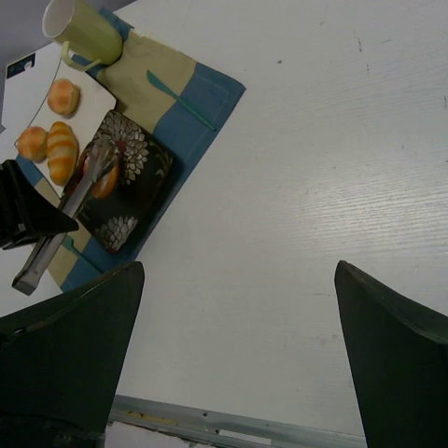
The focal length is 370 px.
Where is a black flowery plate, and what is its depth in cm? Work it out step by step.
Location: (111, 217)
Edges: (86, 229), (147, 133)
Apparent size = sqrt((147 - 86)**2 + (229 - 133)**2) = 114 px
Actual size ~ 19.3 cm
Distance from the camera = focal length * actual size / apparent size = 370 * 19.3 / 114 = 62.6 cm
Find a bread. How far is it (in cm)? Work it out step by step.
Location: (63, 92)
Edges: (57, 114), (69, 80)
Apparent size = sqrt((69 - 57)**2 + (114 - 80)**2) = 36 px
Actual size ~ 6.6 cm
Distance from the camera = focal length * actual size / apparent size = 370 * 6.6 / 36 = 67.8 cm
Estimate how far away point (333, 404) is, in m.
0.42
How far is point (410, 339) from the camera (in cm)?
8.3
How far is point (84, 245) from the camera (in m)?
0.65
